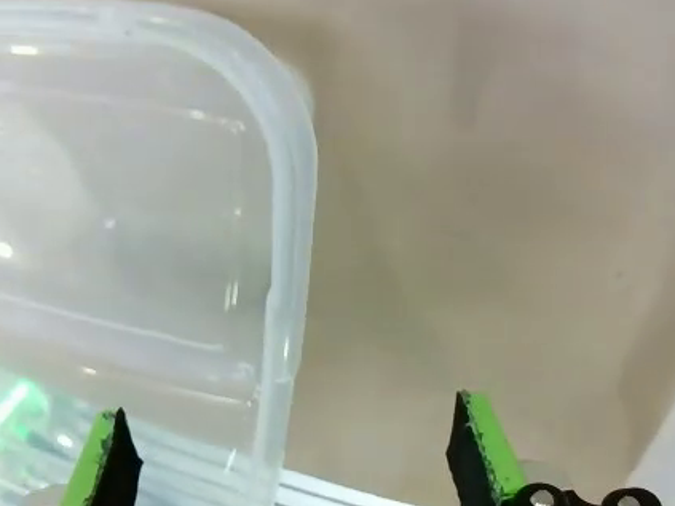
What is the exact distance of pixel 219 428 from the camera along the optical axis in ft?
0.939

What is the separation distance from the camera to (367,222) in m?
0.228

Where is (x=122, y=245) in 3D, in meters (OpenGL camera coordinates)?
(-0.098, 0.004, -0.252)

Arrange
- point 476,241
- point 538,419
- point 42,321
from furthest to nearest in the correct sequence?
point 42,321 > point 538,419 > point 476,241

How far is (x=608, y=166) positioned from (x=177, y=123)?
0.553 ft

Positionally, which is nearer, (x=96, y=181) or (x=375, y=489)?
(x=96, y=181)

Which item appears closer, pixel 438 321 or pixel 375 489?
pixel 438 321

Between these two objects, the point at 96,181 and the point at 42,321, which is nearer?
the point at 96,181

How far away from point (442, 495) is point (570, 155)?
0.181m

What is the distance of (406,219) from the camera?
0.225 metres

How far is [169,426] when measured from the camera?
0.959ft

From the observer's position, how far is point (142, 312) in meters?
0.265

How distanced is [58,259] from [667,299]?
28.0 cm

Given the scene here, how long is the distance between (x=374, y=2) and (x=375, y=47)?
0.016 meters

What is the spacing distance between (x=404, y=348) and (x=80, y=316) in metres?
0.162

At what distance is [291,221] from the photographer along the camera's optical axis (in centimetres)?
22.9

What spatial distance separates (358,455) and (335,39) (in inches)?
7.62

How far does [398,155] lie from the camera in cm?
21.5

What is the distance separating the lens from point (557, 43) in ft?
0.616

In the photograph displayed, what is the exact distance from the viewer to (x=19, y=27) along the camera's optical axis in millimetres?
218

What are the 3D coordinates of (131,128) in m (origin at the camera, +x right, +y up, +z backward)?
(-0.085, 0.053, -0.229)

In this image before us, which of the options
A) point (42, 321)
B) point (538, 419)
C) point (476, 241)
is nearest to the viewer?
point (476, 241)

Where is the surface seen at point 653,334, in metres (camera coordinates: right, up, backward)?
(0.137, -0.033, -0.223)
